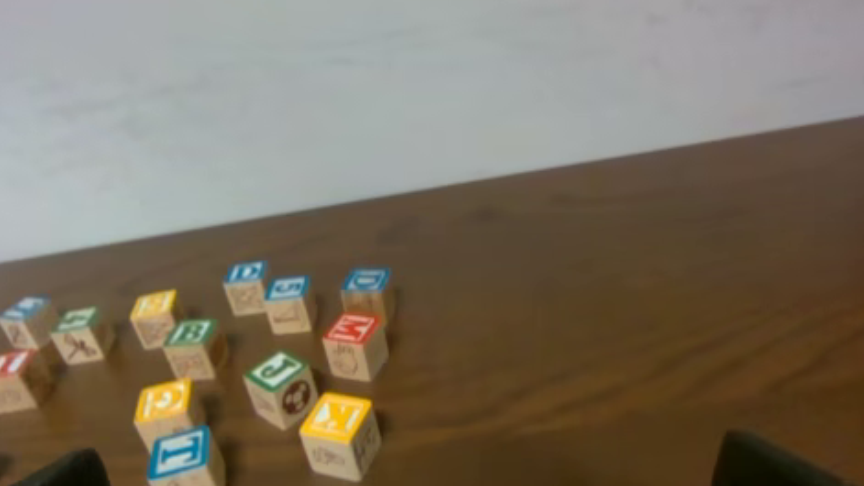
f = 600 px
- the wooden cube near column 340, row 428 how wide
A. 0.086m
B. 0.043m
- B
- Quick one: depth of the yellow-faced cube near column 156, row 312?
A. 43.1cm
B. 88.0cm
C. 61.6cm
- A
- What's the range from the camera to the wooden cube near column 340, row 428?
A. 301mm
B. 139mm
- A
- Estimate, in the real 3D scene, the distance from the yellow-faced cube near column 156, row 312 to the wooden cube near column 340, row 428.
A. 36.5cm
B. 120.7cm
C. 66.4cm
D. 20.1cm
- D
